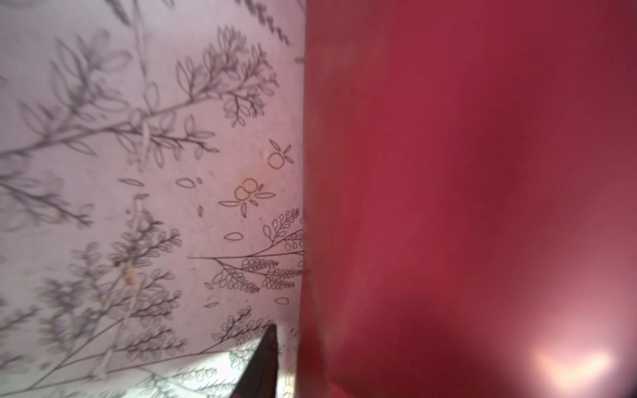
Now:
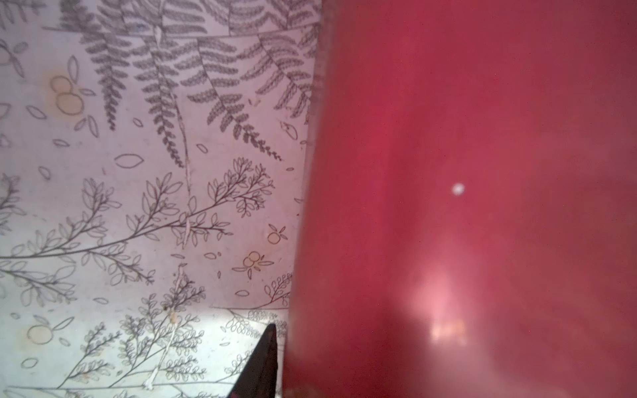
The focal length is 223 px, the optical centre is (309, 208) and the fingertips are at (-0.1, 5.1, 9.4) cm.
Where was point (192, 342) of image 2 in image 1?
[164, 307]
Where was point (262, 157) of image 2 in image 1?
[262, 32]
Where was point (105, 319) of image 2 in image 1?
[5, 289]
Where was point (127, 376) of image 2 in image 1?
[61, 368]
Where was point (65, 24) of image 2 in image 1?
out of view
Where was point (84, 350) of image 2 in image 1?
out of view
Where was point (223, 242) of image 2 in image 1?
[205, 163]
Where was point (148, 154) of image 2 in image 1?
out of view
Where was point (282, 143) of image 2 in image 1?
[289, 16]
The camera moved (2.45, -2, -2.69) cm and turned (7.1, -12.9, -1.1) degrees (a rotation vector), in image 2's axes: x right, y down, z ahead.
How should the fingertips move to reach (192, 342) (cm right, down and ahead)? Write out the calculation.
Same point in image 1: (164, 307)
Lens distortion: small
Without the rotation = (164, 307) rotated by (-7.1, 12.9, 1.1) degrees = (219, 326)
Parallax in x = 219 − 192 = 27 px
Pixels from centre = 219 − 309 = -90 px
Depth = (focal length × move right − pixels from centre × move ahead) / parallax = (223 × 2.45 − (-90) × (-2.69)) / 27 = (546.35 − 242.1) / 27 = 304.25 / 27 = 11.3 cm
Right of the camera ≈ -5.9 cm
Down from the camera ≈ 6.3 cm
Offset = (right, down, depth) − fingertips = (-5.9, 6.3, 11.3) − (-0.1, 5.1, 9.4) = (-5.8, 1.2, 1.9) cm
Would closing now pinch that exact spot? no
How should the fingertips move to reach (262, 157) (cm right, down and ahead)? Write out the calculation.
Same point in image 1: (262, 32)
Lens distortion: small
Without the rotation = (262, 32) rotated by (-7.1, 12.9, 1.1) degrees = (317, 75)
Parallax in y = 75 − 157 = -82 px
Pixels from centre = 75 − 208 = -133 px
Depth = (focal length × move down − pixels from centre × move ahead) / parallax = (223 × (-2) − (-133) × (-2.69)) / (-82) = (-446 − 357.77) / (-82) = -803.77 / (-82) = 9.8 cm
Right of the camera ≈ -2.0 cm
Down from the camera ≈ -2.1 cm
Offset = (right, down, depth) − fingertips = (-2.0, -2.1, 9.8) − (-0.1, 5.1, 9.4) = (-1.9, -7.2, 0.4) cm
Would closing now pinch that exact spot? no
